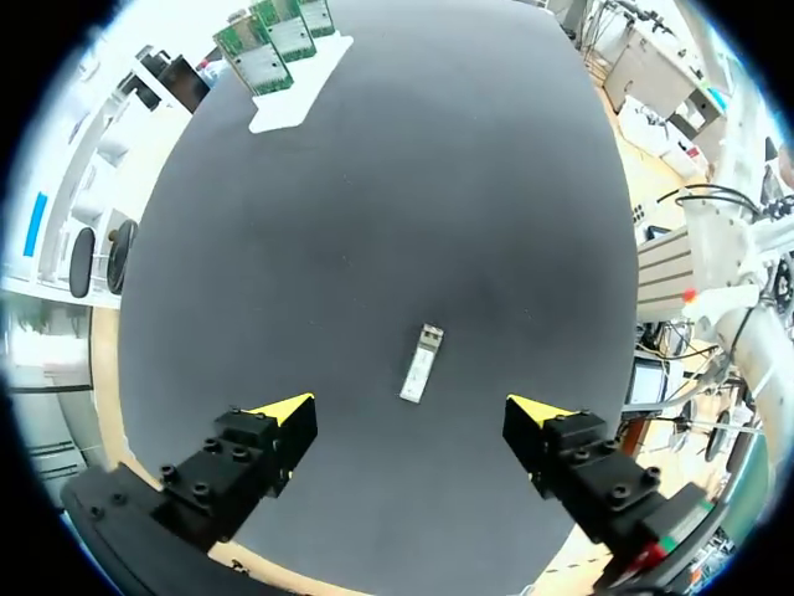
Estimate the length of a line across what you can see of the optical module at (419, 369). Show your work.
Actual size ≈ 5.7 cm
Endpoints: (409, 400), (434, 327)
Size in the image = √((434 − 409)² + (400 − 327)²) = 77 px
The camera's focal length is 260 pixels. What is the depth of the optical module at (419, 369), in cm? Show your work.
Distance from the camera = focal length × actual size ÷ size in the image = 260 × 5.7 ÷ 77 = 19.2 cm
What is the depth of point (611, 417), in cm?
17.1
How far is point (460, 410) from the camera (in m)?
0.181
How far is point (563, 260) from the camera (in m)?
0.192
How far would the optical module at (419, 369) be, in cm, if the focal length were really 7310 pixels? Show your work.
Distance from the camera = focal length × actual size ÷ size in the image = 7310 × 5.7 ÷ 77 = 541.1 cm
